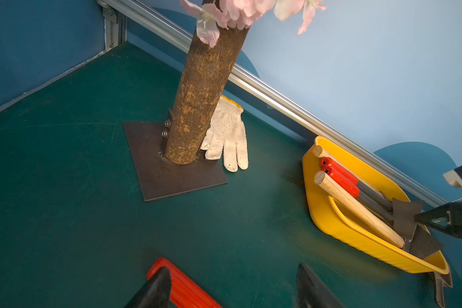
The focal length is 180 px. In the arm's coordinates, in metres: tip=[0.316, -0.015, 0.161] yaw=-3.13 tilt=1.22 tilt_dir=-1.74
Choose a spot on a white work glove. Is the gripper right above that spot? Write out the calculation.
White work glove: at (226, 132)
Spot straight below the gripper: (170, 300)
Error right in the image ≈ 0.054 m
Error up in the image ≈ 0.282 m
Image right, in the arm's axes = (cos(yaw), sin(yaw)) = (cos(-3.13), sin(-3.13)) = (-1.000, -0.012)
Image up, in the arm's axes = (-sin(yaw), cos(yaw)) = (0.012, -1.000)
Move = error right × image right + error up × image up = 0.054 × (-1.000, -0.012) + 0.282 × (0.012, -1.000) = (-0.051, -0.283) m
New position = tip + move = (0.316, -0.015) + (-0.051, -0.283) = (0.265, -0.298) m
Length of the move = √((-0.051)² + (-0.283)²) = 0.288 m
Lined up (within 0.02 m)? 0.288 ≥ 0.02, so no
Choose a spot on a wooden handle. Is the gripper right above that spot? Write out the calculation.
Wooden handle: at (324, 181)
Spot straight below the gripper: (170, 300)
Error right in the image ≈ 0.187 m
Error up in the image ≈ 0.144 m
Image right, in the arm's axes = (cos(yaw), sin(yaw)) = (cos(-3.13), sin(-3.13)) = (-1.000, -0.012)
Image up, in the arm's axes = (-sin(yaw), cos(yaw)) = (0.012, -1.000)
Move = error right × image right + error up × image up = 0.187 × (-1.000, -0.012) + 0.144 × (0.012, -1.000) = (-0.185, -0.146) m
New position = tip + move = (0.316, -0.015) + (-0.185, -0.146) = (0.131, -0.161) m
Length of the move = √((-0.185)² + (-0.146)²) = 0.236 m
Lined up (within 0.02 m)? 0.236 ≥ 0.02, so no
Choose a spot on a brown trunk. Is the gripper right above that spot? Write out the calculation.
Brown trunk: at (210, 62)
Spot straight below the gripper: (170, 300)
Error right in the image ≈ -0.035 m, ignoring height (the point only appears right of the landing spot because of the viewpoint)
Error up in the image ≈ 0.173 m
Image right, in the arm's axes = (cos(yaw), sin(yaw)) = (cos(-3.13), sin(-3.13)) = (-1.000, -0.012)
Image up, in the arm's axes = (-sin(yaw), cos(yaw)) = (0.012, -1.000)
Move = error right × image right + error up × image up = -0.035 × (-1.000, -0.012) + 0.173 × (0.012, -1.000) = (0.037, -0.173) m
New position = tip + move = (0.316, -0.015) + (0.037, -0.173) = (0.353, -0.188) m
Length of the move = √(0.037² + (-0.173)²) = 0.177 m
Lined up (within 0.02 m)? 0.177 ≥ 0.02, so no
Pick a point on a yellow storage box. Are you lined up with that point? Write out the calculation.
Yellow storage box: at (331, 216)
Spot straight below the gripper: (170, 300)
Error right in the image ≈ 0.241 m
Error up in the image ≈ 0.119 m
Image right, in the arm's axes = (cos(yaw), sin(yaw)) = (cos(-3.13), sin(-3.13)) = (-1.000, -0.012)
Image up, in the arm's axes = (-sin(yaw), cos(yaw)) = (0.012, -1.000)
Move = error right × image right + error up × image up = 0.241 × (-1.000, -0.012) + 0.119 × (0.012, -1.000) = (-0.240, -0.122) m
New position = tip + move = (0.316, -0.015) + (-0.240, -0.122) = (0.076, -0.137) m
Length of the move = √((-0.240)² + (-0.122)²) = 0.269 m
Lined up (within 0.02 m)? 0.269 ≥ 0.02, so no
